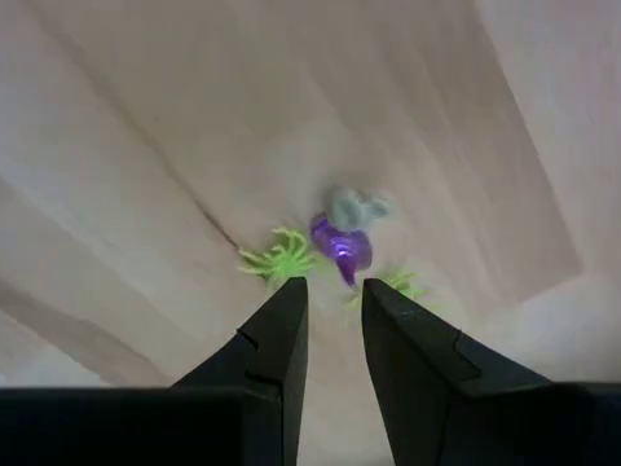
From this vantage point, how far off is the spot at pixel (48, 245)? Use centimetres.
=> 13.3
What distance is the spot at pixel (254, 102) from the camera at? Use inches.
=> 4.5
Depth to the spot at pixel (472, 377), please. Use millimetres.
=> 61
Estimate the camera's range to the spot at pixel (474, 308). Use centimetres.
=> 15.5
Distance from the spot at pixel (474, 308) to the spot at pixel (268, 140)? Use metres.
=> 0.097
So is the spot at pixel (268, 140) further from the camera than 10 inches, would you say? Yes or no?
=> No
